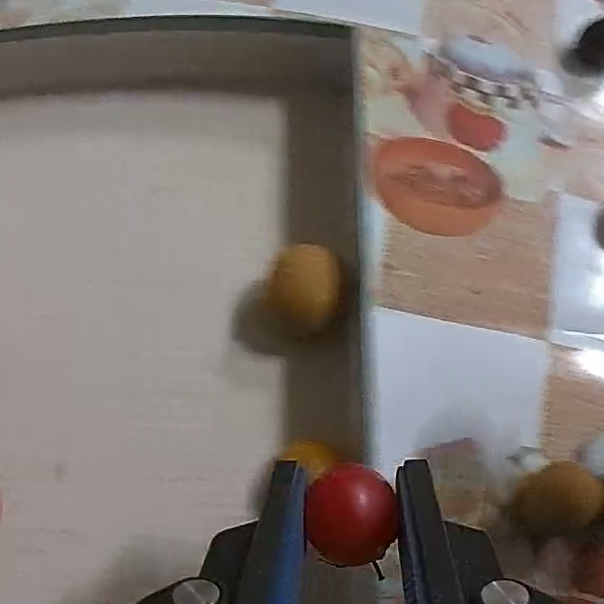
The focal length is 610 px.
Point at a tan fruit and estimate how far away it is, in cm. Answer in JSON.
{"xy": [303, 288], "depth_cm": 17.9}
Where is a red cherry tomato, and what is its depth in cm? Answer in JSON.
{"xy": [349, 514], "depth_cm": 10.9}
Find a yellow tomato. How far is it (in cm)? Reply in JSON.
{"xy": [594, 502], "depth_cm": 17.7}
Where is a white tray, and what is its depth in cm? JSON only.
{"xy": [111, 163], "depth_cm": 20.7}
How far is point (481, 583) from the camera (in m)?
0.09
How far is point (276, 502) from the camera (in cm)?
10.4
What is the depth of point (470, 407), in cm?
20.2
